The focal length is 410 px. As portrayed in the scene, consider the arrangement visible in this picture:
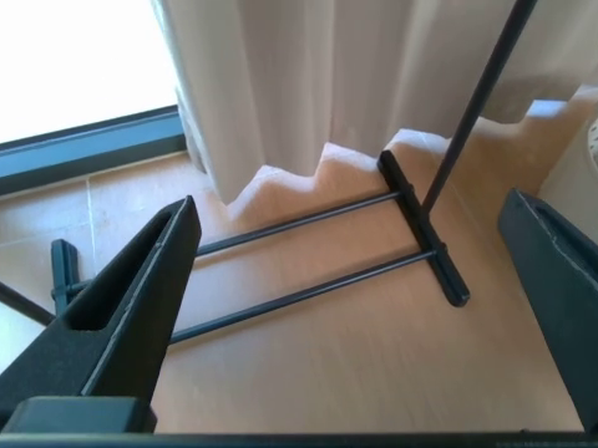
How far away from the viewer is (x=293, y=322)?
2.699 ft

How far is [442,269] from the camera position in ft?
2.788

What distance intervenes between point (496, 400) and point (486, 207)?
443mm

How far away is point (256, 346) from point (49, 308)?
0.423m

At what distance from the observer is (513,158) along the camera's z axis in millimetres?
1044

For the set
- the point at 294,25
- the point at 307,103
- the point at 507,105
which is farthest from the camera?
the point at 507,105

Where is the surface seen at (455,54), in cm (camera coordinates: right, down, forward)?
(32.9, -35.9, 83.9)

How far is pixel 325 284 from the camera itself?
851 millimetres

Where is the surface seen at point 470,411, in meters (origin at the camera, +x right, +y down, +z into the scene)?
(0.317, 0.348, 0.732)

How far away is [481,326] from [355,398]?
300 millimetres

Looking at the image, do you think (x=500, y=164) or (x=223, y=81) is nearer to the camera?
(x=223, y=81)

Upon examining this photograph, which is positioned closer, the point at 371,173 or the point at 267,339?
the point at 267,339

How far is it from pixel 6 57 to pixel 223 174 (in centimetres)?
47.7

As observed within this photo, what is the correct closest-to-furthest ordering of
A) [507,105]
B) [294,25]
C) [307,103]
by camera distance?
1. [294,25]
2. [307,103]
3. [507,105]

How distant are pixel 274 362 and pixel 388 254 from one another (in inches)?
13.23

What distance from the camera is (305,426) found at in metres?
0.719

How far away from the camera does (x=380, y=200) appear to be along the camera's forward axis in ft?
3.145

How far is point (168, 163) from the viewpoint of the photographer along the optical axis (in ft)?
3.344

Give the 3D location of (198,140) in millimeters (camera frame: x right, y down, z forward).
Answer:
(-183, -154, 754)

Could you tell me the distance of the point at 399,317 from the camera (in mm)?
825

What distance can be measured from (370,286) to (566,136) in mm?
733

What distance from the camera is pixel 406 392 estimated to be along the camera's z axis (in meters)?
0.751

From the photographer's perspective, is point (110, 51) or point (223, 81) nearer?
point (223, 81)
